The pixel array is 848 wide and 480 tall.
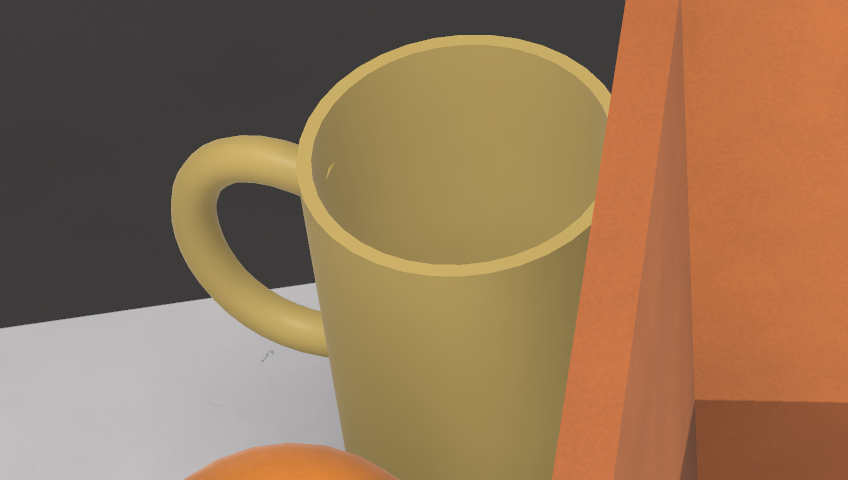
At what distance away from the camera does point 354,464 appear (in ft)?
1.92

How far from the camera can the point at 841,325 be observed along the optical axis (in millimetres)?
564

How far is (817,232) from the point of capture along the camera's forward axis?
545 mm

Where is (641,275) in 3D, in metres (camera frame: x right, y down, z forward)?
(0.034, 0.006, 0.462)

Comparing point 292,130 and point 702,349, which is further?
point 292,130

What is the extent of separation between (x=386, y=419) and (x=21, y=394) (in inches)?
4.23

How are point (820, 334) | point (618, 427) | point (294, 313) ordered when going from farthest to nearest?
point (294, 313)
point (820, 334)
point (618, 427)

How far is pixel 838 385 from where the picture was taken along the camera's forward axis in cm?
57.7

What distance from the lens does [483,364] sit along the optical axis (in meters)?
0.59

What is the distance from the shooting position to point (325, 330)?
62.0cm

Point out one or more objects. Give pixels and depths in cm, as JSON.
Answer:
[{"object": "mug", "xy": [429, 194], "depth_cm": 64.3}]

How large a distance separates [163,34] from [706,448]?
21.5cm

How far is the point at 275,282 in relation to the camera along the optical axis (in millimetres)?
822

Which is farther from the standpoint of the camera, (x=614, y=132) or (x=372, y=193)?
(x=372, y=193)

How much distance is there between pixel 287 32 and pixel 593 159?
0.16 metres

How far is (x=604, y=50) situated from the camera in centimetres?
77.0

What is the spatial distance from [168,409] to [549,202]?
10.2 cm

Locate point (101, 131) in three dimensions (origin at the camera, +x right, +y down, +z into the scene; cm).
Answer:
(-8.4, -2.8, 77.1)
